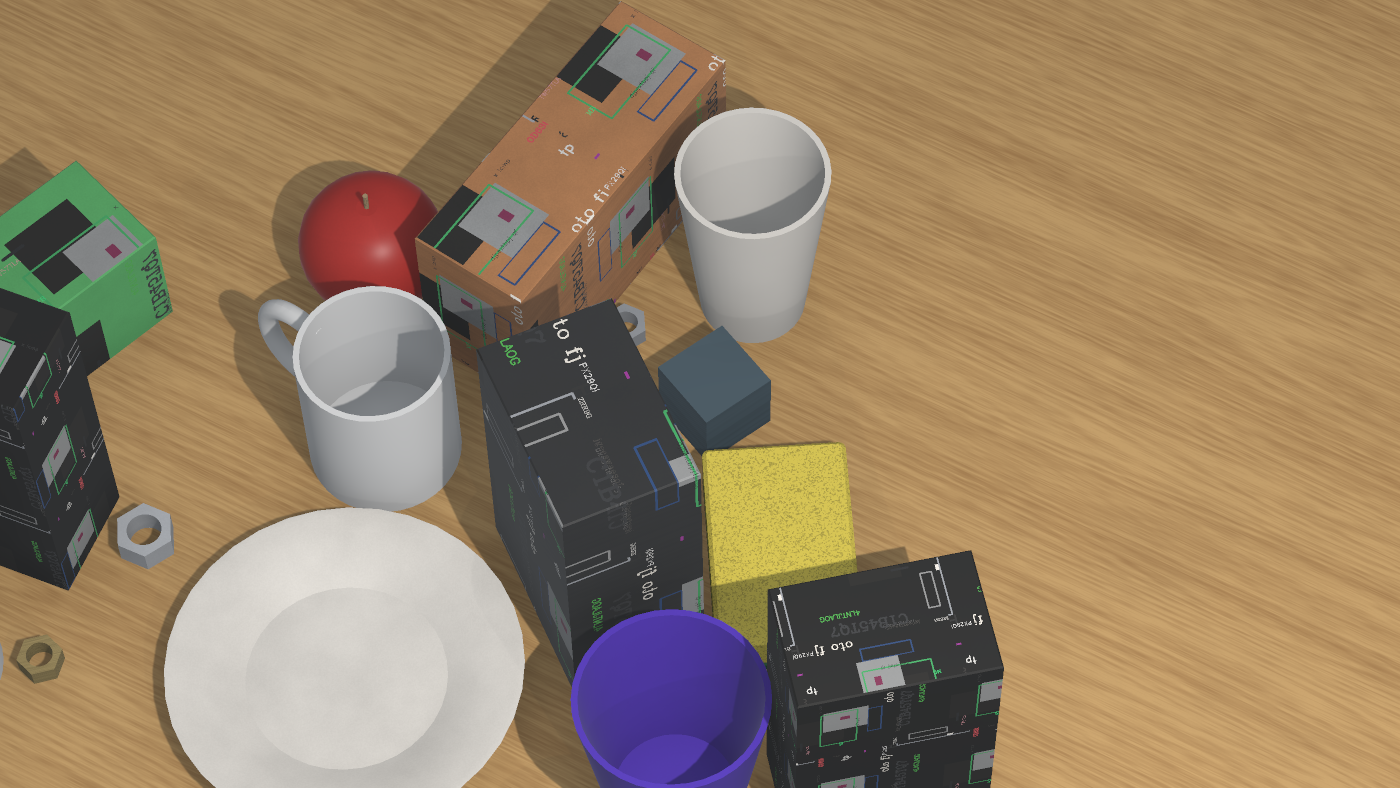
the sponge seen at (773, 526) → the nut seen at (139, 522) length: 0.31 m
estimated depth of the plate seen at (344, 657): 2.00 m
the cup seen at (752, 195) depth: 2.07 m
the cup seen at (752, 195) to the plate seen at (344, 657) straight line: 0.31 m
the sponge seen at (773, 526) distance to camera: 2.01 m
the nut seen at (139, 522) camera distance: 2.03 m
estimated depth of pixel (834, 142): 2.15 m
